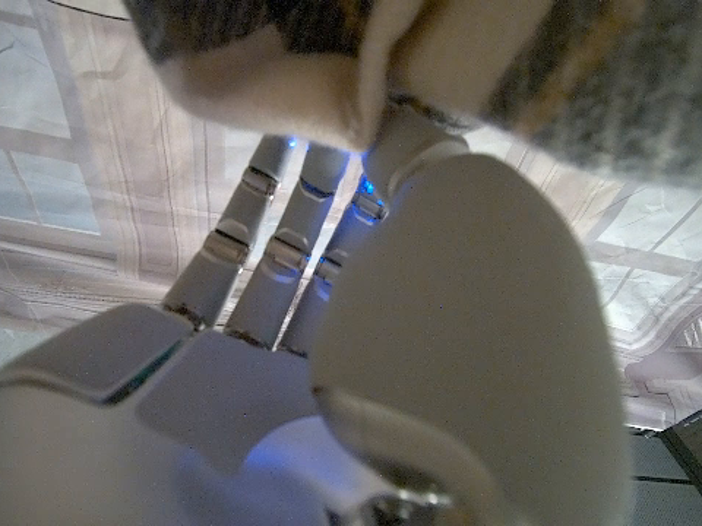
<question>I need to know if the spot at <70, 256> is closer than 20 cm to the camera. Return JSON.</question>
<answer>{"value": false}</answer>
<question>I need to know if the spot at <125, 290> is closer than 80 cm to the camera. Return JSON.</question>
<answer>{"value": true}</answer>
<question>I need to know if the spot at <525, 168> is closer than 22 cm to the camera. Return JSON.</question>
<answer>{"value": false}</answer>
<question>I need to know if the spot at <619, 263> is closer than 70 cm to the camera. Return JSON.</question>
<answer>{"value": true}</answer>
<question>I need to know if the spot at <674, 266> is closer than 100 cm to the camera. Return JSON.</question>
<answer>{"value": true}</answer>
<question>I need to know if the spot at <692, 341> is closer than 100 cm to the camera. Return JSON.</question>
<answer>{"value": true}</answer>
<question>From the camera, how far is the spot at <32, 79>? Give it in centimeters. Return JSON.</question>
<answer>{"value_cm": 34.6}</answer>
